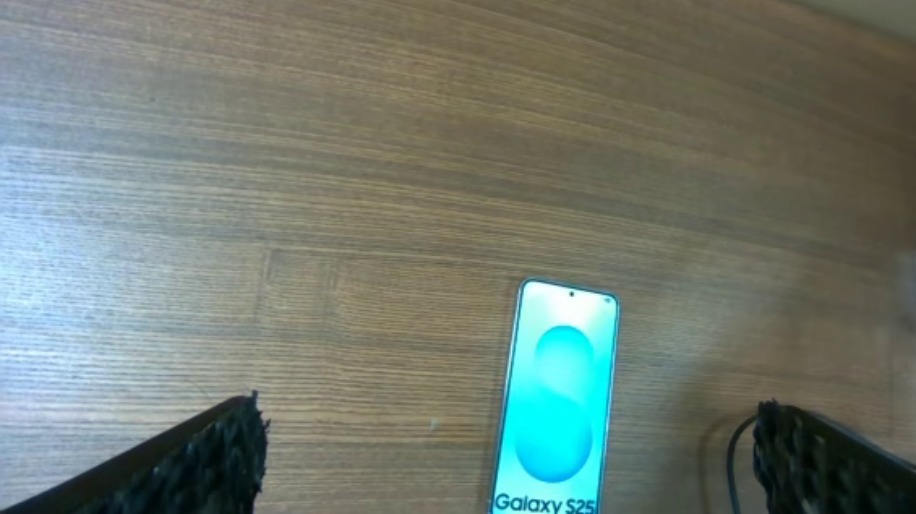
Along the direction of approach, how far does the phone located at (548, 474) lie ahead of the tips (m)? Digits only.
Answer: 0.152
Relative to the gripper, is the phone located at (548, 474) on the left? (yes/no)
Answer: No.
